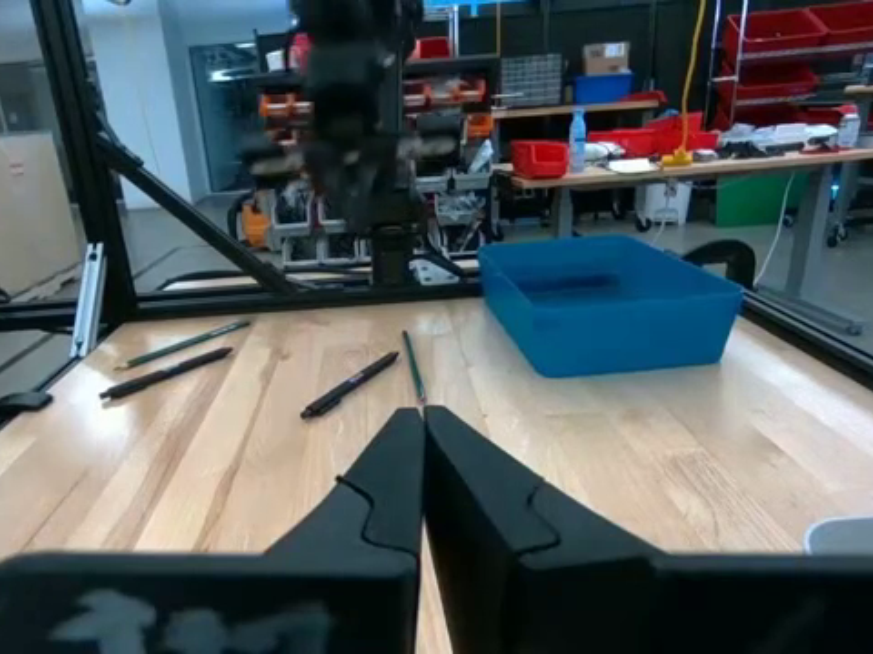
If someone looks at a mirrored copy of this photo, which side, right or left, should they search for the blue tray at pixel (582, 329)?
left

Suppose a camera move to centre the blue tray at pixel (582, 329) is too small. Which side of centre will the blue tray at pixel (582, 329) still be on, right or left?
right

